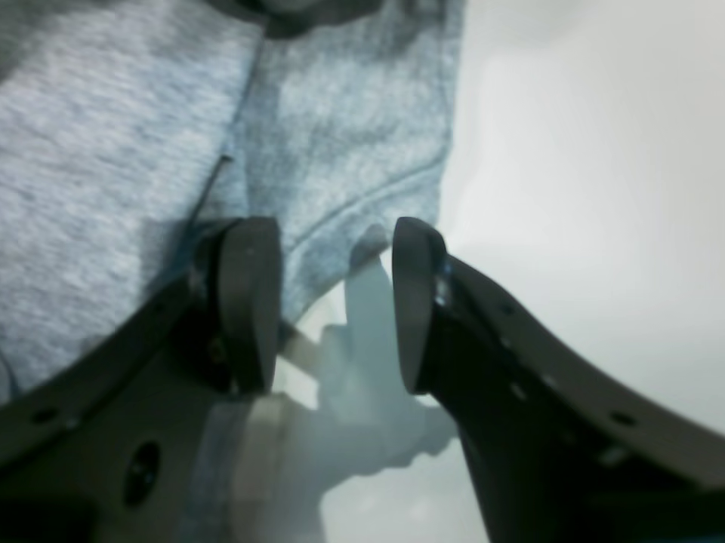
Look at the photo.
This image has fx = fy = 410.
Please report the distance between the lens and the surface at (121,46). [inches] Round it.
4 inches.
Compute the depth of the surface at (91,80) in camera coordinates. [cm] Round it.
11 centimeters.
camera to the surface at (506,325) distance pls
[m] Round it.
0.07 meters.
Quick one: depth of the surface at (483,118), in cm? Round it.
13 centimeters.
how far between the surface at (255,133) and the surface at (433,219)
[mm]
60 millimeters.
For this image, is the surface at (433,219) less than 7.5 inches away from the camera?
Yes.
